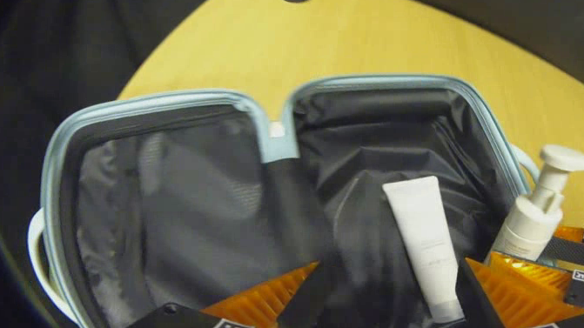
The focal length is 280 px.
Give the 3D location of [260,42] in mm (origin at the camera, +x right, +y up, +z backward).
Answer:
(-57, 190, -361)

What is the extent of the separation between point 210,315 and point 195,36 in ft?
1.31

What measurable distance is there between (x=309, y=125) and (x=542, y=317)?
23.5cm

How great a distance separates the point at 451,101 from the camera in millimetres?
251

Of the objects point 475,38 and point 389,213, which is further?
point 475,38

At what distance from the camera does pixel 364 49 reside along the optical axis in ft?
1.23

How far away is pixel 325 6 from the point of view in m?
0.42

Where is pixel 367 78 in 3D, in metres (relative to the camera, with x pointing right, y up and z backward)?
(0.068, 0.092, -0.244)

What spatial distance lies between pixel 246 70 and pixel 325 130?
6.13 inches

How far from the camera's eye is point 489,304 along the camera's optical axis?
77 millimetres

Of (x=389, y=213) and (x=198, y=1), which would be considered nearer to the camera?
(x=389, y=213)

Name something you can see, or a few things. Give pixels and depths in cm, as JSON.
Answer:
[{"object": "white pump bottle", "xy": [538, 218], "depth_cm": 13.7}, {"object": "white tube", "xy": [426, 245], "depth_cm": 21.6}]

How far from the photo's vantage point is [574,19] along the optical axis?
28.5cm

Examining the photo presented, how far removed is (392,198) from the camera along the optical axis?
0.24 metres

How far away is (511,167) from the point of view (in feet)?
0.68

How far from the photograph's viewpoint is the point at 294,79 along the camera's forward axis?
1.097 feet

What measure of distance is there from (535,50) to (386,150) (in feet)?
1.92

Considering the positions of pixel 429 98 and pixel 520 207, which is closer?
pixel 520 207
